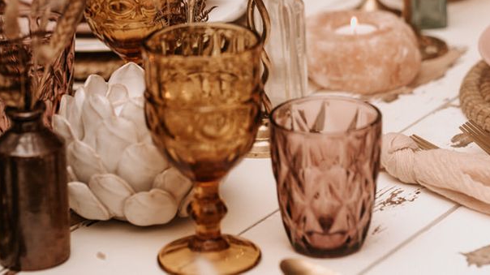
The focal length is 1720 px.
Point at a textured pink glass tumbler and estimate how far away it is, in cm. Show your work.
Position in the image: (325, 172)
Opposite edges: (325, 97), (327, 256)
Size in pixels = √((327 − 325)² + (256 − 97)²) = 159 px
Actual size ≈ 11.2 cm
Depth = focal length × actual size / size in pixels = 1720 × 11.2 / 159 = 121.2 cm
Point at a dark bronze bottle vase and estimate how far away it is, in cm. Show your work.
Position in the image: (30, 193)
Opposite edges: (27, 112), (35, 269)
Size in pixels = √((35 − 27)² + (269 − 112)²) = 157 px
Actual size ≈ 11.0 cm
Depth = focal length × actual size / size in pixels = 1720 × 11.0 / 157 = 120.5 cm
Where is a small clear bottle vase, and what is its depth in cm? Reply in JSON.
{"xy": [284, 33], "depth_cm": 145.4}
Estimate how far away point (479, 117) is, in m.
1.416
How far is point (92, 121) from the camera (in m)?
1.255
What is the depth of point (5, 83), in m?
1.188
